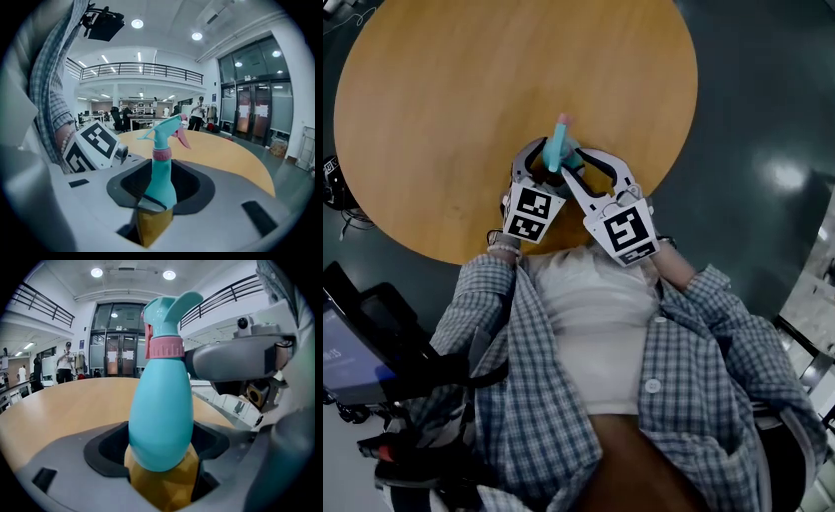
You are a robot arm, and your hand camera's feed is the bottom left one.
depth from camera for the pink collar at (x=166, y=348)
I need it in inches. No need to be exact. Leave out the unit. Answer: 3
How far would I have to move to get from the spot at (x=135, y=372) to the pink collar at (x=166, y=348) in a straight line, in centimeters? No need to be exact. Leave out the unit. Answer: 355
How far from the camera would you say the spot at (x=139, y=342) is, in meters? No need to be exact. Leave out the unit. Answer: 3.15
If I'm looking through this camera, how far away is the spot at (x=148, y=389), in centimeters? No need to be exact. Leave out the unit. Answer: 7
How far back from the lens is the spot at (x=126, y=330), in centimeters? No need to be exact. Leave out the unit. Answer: 282
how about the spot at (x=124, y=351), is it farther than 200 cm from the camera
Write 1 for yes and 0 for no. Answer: 1
